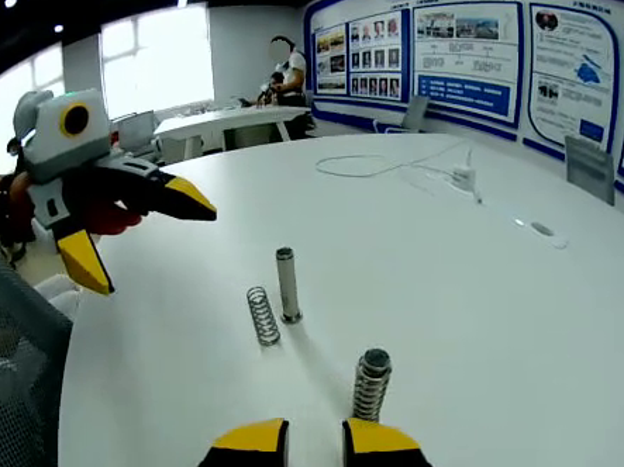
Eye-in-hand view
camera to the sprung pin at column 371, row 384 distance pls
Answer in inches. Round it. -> 5 in
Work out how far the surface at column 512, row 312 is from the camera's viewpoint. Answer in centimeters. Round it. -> 21 cm
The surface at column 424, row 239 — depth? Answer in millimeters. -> 319 mm
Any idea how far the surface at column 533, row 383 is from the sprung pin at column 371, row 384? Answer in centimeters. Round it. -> 14 cm
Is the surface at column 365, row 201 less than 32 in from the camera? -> yep
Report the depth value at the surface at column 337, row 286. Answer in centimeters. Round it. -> 25 cm
